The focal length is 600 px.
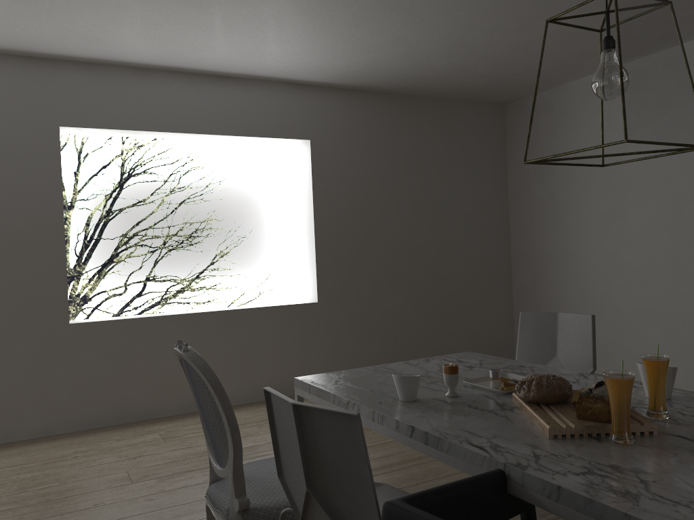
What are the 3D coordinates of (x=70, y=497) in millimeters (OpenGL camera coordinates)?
(-1259, -1083, -2741)

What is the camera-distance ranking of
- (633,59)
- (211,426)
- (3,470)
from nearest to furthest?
(633,59) → (211,426) → (3,470)

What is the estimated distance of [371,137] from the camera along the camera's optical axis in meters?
4.91

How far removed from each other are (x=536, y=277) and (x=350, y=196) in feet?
6.12

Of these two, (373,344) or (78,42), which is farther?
(373,344)

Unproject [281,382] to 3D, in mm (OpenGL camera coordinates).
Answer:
(-491, -919, -4514)

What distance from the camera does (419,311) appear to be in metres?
5.11

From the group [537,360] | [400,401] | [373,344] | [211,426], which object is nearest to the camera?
[211,426]

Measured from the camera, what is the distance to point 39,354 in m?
3.75

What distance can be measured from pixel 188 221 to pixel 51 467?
2.03m

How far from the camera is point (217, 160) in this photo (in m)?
4.72

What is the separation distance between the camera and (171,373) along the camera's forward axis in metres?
4.13

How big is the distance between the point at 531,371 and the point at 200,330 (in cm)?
262

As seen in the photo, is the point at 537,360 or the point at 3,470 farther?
the point at 3,470

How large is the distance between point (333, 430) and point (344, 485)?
123mm

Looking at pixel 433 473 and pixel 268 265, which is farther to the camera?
pixel 268 265

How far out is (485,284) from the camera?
5.46 meters

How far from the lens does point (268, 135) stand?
4.49 metres

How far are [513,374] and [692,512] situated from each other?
111 cm

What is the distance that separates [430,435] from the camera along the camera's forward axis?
1551 millimetres

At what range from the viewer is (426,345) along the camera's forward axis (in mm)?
5141

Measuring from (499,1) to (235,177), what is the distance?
2422 mm

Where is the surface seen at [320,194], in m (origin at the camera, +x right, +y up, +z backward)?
(-0.21, 0.51, -4.68)
